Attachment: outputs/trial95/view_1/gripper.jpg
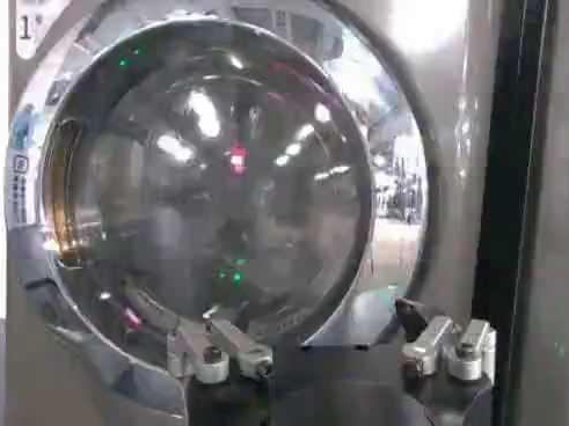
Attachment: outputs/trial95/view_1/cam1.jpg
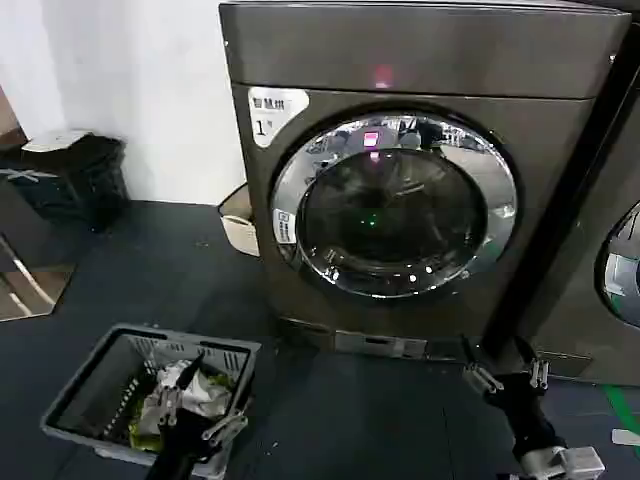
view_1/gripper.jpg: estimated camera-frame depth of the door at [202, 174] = 22 inches
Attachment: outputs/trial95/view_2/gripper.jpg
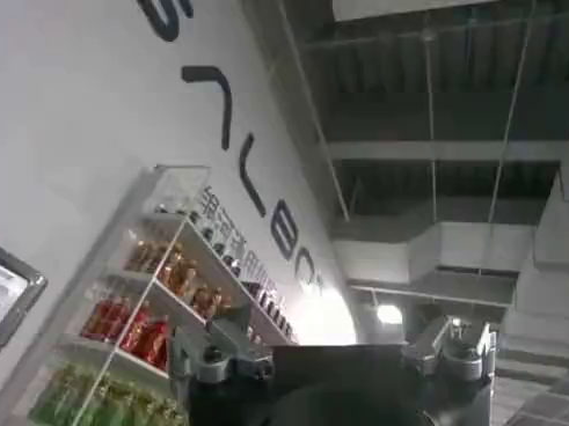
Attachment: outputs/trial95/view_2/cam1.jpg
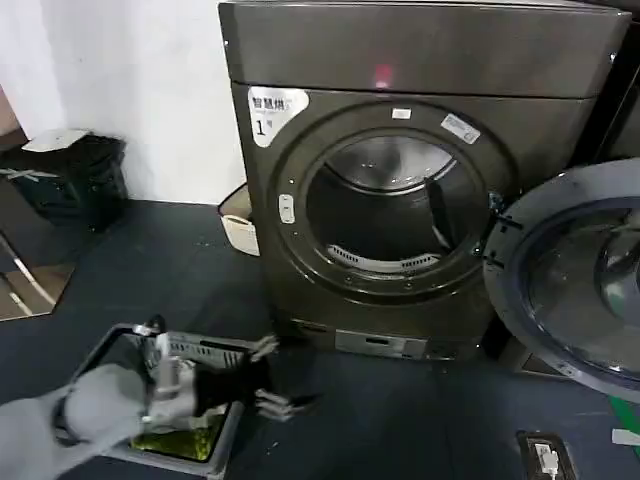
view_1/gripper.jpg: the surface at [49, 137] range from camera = 20 inches
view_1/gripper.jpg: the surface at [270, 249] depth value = 21 inches
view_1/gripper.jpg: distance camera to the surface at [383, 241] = 18 inches
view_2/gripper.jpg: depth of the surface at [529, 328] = 217 inches
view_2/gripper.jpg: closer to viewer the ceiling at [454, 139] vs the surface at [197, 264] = The surface at [197, 264]
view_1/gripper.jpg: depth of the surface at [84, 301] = 21 inches
